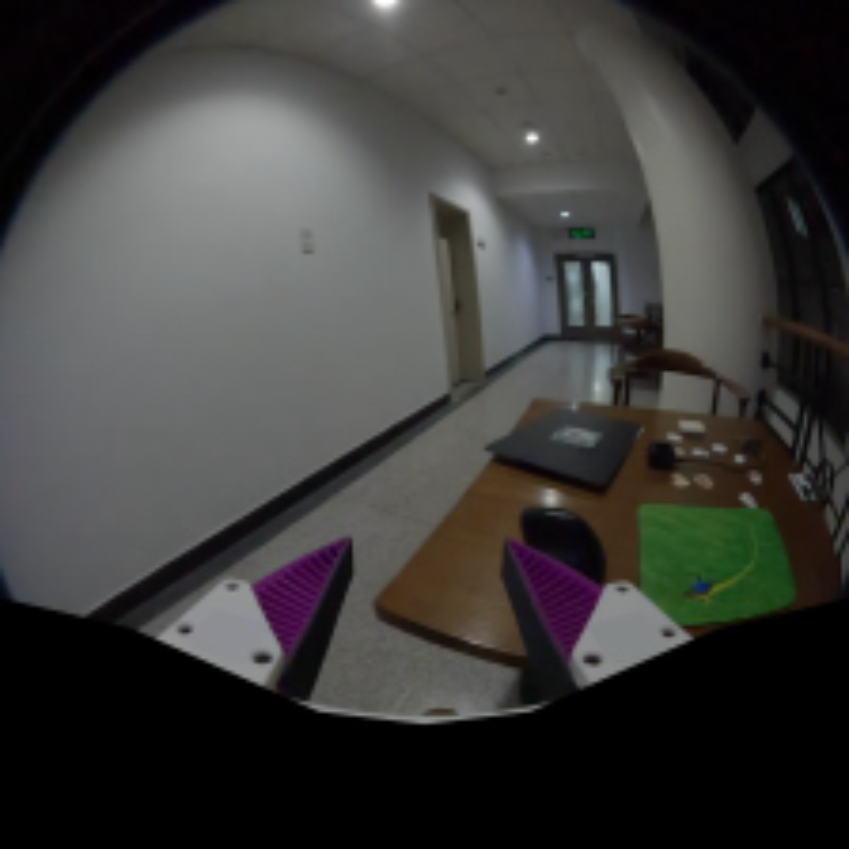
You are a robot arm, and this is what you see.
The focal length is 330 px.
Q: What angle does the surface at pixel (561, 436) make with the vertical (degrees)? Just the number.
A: 89
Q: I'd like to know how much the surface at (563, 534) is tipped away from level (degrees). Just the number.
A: 79
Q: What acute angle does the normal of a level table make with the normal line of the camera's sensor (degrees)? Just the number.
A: 70
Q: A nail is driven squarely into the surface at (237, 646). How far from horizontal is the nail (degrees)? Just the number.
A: 72
